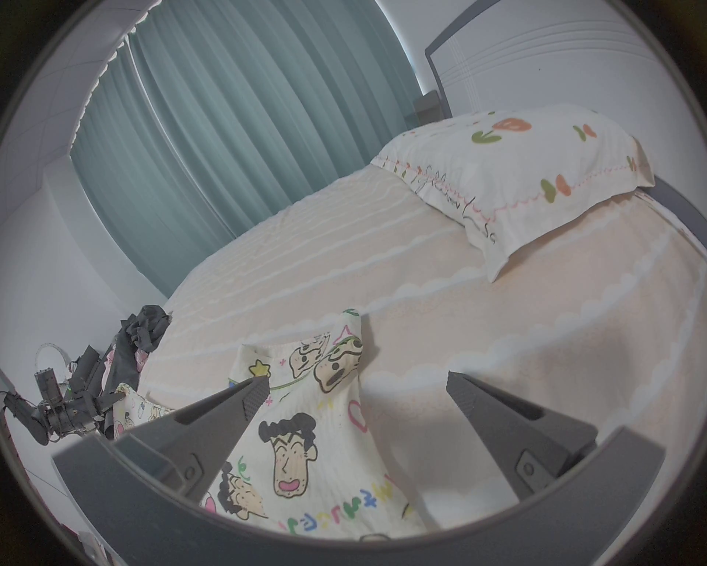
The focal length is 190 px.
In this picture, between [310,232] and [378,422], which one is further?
[310,232]

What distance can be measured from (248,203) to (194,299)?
96.9 centimetres

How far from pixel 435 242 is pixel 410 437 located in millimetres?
189

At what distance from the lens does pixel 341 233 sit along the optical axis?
1.130 ft

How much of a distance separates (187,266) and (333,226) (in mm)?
2020

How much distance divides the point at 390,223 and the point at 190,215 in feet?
5.850

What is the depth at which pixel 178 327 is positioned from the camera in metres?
0.438

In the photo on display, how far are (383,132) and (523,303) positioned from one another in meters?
1.349

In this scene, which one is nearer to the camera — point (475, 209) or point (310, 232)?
point (475, 209)

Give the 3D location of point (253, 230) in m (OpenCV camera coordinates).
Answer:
(-0.541, -0.290, 0.954)

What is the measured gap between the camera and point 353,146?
41.85 inches

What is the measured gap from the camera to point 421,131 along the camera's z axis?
0.429 metres

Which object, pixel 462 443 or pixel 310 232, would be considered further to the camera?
pixel 310 232

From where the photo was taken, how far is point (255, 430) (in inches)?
4.80

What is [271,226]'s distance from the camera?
0.770 meters

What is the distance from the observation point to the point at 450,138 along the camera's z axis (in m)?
0.211

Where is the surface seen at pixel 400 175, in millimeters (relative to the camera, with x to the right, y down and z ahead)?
(121, -274, 438)

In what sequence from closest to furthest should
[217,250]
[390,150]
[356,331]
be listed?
[356,331], [390,150], [217,250]

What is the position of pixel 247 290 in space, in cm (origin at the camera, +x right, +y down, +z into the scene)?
(-21.5, 1.4, 36.2)

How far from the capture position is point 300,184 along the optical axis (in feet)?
3.928

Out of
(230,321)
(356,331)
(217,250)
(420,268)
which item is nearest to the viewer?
(356,331)

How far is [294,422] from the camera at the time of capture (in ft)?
0.365

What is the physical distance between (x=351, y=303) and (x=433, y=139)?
1.081 ft
